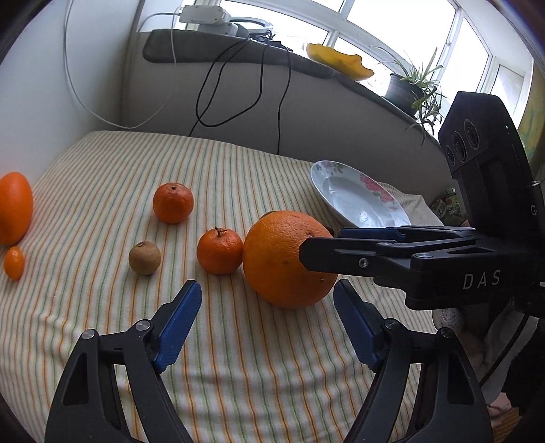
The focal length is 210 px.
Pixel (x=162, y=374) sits 9.2 cm from the camera.
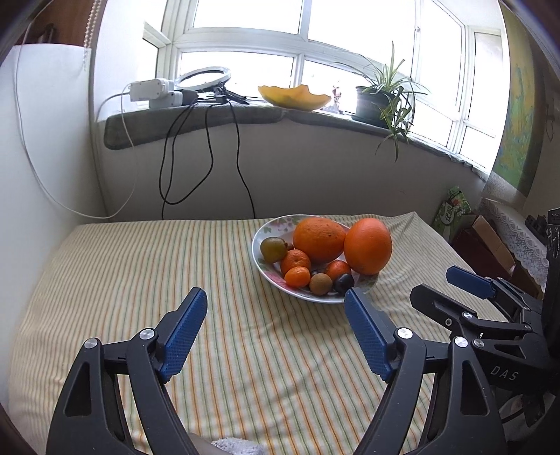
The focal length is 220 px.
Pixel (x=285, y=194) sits 54.1 cm from the camera.
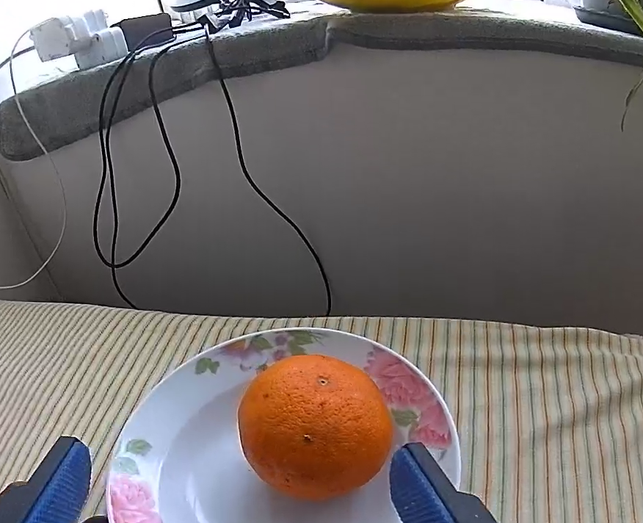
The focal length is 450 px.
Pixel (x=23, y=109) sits 42.8 cm from the camera.
